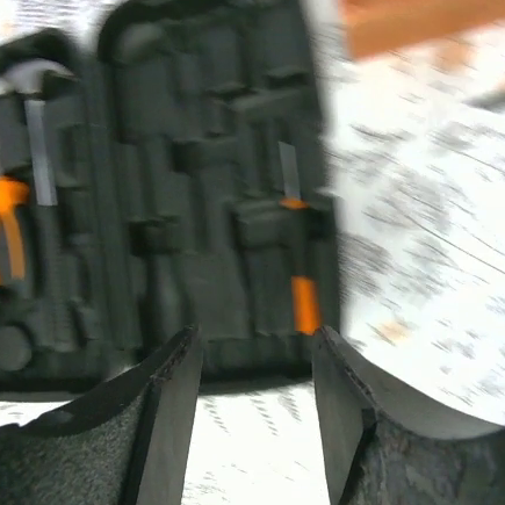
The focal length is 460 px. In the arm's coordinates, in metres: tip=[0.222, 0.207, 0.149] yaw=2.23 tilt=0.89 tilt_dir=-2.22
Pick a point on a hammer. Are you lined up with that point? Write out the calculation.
Hammer: pixel (26, 77)
Where the gripper would land if lowered vertically: (321, 308)
Gap right in the image ≈ -0.211 m
Gap up in the image ≈ 0.161 m
Image right, in the arm's axes = (cos(yaw), sin(yaw)) = (cos(2.23), sin(2.23)) = (-0.612, 0.790)
Image up, in the arm's axes = (-sin(yaw), cos(yaw)) = (-0.790, -0.612)
Move = gap right · image right + gap up · image up = -0.211 · (-0.612, 0.790) + 0.161 · (-0.790, -0.612) = (0.002, -0.265) m
Target = tip + move = (0.222, 0.207) + (0.002, -0.265) = (0.224, -0.058) m
Length of the move = √(0.002² + (-0.265)²) = 0.265 m
Lined up (within 0.02 m)? 0.265 ≥ 0.02, so no
